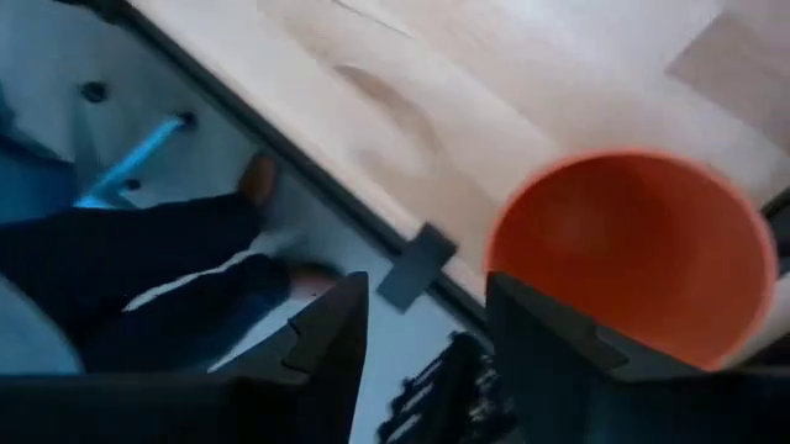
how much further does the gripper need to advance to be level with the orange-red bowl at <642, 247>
About 89 mm.
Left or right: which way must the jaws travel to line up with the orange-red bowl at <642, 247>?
Right.
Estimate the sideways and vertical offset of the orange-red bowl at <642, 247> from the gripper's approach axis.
Right: 115 mm / down: 28 mm.
